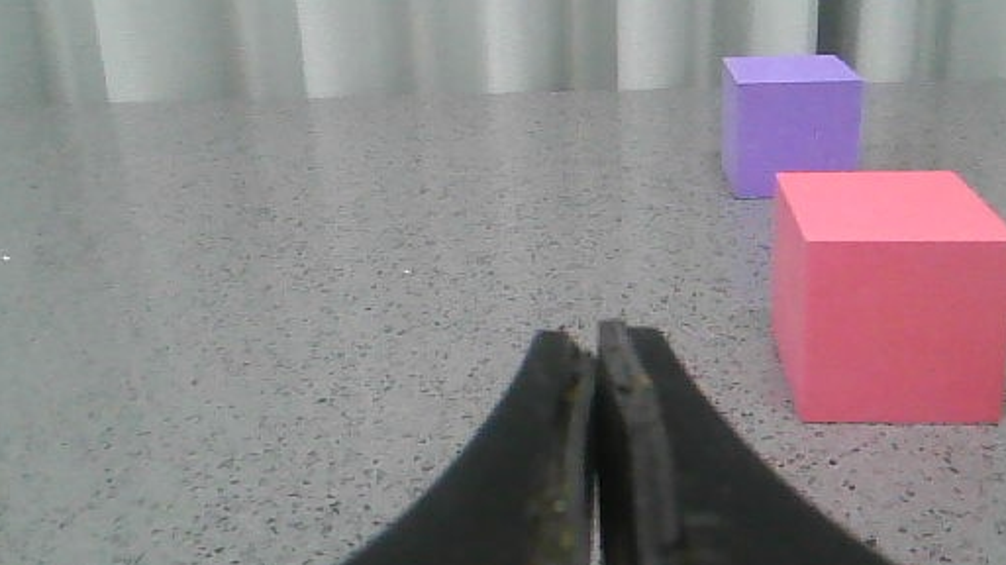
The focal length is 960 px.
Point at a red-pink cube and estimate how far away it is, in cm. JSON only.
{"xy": [893, 261], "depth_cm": 27.7}
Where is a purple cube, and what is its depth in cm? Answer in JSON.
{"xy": [793, 104], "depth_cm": 46.8}
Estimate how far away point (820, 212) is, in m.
0.30
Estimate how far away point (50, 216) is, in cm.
49.1
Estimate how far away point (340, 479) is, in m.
0.28
